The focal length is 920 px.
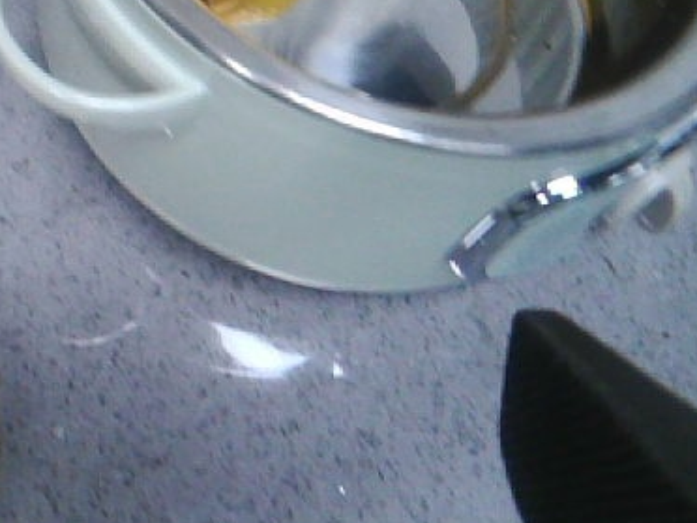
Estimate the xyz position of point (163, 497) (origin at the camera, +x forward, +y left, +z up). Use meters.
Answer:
(0.324, 0.063, -0.080)

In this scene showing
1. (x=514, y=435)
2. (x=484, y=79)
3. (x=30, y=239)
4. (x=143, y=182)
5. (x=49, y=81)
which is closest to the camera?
(x=514, y=435)

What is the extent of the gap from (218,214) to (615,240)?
0.622 ft

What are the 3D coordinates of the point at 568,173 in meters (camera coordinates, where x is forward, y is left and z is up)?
(0.268, -0.062, 0.025)

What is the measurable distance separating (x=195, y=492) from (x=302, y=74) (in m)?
0.160

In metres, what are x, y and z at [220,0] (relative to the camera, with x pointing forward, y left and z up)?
(0.358, 0.050, 0.103)

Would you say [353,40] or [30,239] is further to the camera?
[353,40]

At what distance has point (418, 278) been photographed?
1.048ft

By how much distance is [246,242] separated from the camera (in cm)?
30.8

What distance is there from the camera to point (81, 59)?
0.897 feet

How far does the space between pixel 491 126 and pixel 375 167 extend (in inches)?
1.28

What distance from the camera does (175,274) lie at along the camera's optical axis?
0.352 m

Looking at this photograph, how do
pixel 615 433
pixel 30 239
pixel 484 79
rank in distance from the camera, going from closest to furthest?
1. pixel 615 433
2. pixel 30 239
3. pixel 484 79

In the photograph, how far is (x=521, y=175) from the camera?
262mm

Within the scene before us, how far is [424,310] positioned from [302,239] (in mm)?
94

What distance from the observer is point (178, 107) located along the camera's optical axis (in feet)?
0.799

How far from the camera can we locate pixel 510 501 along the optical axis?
359mm

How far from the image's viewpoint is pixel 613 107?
26.4cm

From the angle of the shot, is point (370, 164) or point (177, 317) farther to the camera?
point (177, 317)

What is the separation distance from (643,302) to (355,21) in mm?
166

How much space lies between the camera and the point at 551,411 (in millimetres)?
110

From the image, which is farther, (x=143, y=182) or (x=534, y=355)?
(x=143, y=182)

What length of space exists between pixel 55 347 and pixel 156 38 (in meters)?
0.138
